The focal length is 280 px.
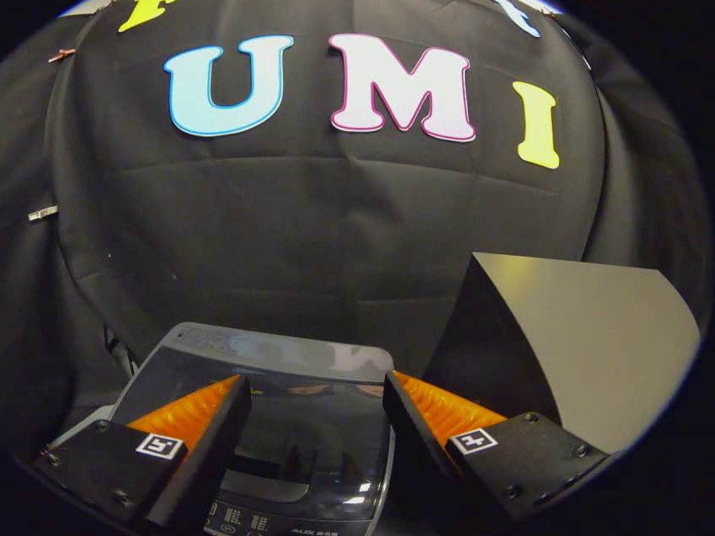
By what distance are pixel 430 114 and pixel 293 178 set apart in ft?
1.17

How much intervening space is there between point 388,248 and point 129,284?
75.2 cm

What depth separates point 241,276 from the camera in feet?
2.09

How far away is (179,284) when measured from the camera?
631 mm

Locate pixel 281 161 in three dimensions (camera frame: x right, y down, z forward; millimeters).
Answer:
(-154, -259, 529)

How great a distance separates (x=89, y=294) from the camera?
0.57 meters

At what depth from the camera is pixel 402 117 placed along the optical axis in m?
0.51

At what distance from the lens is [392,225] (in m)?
0.62

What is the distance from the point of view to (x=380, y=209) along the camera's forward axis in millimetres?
602

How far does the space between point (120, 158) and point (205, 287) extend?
0.47 metres

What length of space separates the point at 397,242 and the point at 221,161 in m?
0.45

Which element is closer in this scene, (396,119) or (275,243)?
(396,119)

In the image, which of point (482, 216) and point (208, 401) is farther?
point (482, 216)

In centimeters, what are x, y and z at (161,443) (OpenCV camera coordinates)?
(-6.1, 6.8, 5.4)

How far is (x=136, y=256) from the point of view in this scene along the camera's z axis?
0.58m

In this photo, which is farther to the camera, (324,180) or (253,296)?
(253,296)

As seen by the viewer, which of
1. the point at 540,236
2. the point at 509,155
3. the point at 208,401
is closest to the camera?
the point at 208,401

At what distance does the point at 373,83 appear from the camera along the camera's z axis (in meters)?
0.47

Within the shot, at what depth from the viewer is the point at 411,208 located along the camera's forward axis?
1.997 ft

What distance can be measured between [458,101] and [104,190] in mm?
932

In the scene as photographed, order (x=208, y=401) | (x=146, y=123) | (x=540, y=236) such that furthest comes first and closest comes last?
1. (x=540, y=236)
2. (x=146, y=123)
3. (x=208, y=401)

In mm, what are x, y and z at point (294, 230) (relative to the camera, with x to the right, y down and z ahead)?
(-140, -96, 603)

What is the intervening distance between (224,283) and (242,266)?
0.264ft
